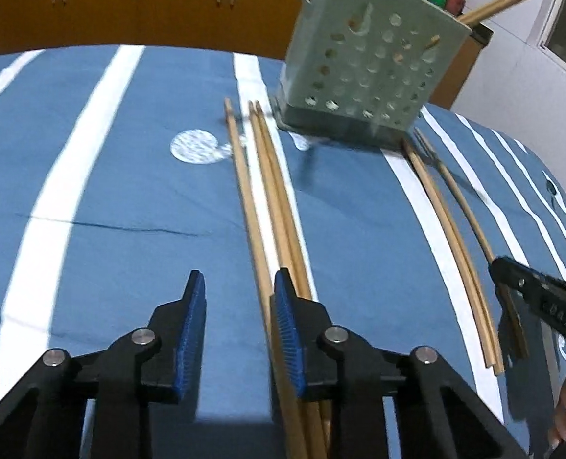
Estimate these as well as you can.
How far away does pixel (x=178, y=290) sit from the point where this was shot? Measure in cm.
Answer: 13.6 centimeters.
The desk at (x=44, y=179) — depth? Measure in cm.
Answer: 14.2 centimeters.
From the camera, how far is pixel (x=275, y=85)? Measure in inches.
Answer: 11.2 inches.
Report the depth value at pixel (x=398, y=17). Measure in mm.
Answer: 163 millimeters.
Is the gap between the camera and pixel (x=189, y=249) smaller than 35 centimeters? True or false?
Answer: True.
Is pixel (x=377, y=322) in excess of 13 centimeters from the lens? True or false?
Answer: True.
